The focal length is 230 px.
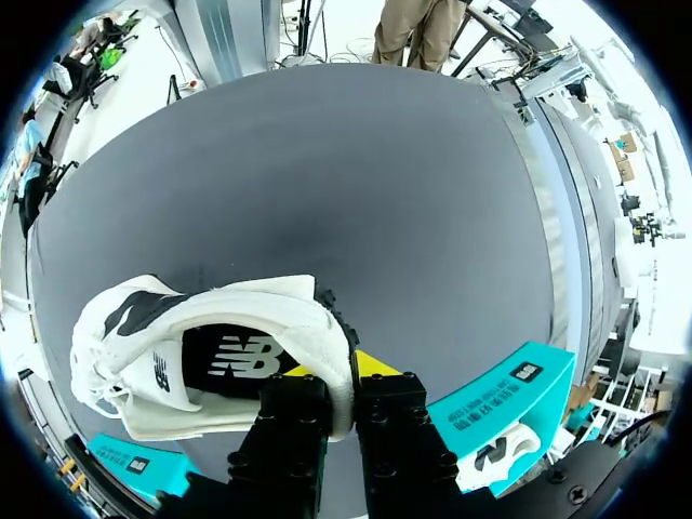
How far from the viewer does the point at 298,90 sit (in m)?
0.30

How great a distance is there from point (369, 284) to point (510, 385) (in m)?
0.31

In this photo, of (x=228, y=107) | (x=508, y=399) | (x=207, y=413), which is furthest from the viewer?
(x=228, y=107)

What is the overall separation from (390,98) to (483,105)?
27.9cm

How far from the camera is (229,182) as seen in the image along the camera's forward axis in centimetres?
28.2

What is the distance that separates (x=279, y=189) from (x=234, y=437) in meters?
0.40

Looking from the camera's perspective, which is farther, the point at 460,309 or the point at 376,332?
the point at 460,309

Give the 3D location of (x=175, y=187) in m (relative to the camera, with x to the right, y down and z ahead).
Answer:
(-0.259, -0.120, 0.266)

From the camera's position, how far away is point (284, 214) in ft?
0.97

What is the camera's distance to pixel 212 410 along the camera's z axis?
89 millimetres

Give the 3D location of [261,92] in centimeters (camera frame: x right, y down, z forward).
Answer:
(-14.4, -30.0, 29.3)

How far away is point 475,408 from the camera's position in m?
0.27

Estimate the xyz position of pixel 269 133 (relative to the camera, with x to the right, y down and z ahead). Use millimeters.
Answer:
(-114, -202, 294)

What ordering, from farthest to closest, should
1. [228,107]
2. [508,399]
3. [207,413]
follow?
[228,107], [508,399], [207,413]

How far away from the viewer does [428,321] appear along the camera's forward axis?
324 millimetres

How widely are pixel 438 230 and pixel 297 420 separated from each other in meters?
0.33

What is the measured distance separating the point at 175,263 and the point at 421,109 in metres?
0.49

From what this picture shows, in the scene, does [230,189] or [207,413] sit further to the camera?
[230,189]

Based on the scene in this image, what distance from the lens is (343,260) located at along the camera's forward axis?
0.30 m

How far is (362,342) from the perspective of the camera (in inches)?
11.95

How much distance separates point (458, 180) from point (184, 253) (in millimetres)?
456

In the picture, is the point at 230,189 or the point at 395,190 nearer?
the point at 230,189

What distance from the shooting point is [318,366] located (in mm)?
89
